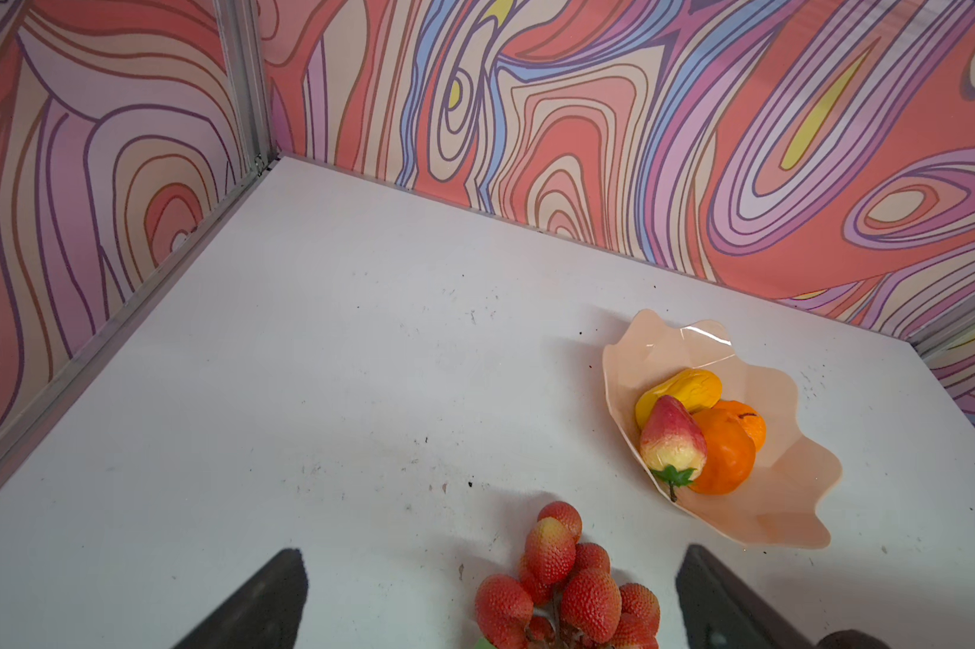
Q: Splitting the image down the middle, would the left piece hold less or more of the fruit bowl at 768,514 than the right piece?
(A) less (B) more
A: (A)
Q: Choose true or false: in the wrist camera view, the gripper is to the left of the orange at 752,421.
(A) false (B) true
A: (B)
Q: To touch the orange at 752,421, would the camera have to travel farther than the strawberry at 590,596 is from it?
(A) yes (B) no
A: (A)
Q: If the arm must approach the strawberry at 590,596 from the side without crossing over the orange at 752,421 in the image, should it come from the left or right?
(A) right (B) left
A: (B)
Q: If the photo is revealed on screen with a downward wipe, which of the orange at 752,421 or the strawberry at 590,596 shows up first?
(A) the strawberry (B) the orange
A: (B)
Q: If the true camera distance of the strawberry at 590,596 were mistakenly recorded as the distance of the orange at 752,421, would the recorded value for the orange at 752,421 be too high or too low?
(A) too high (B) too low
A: (B)
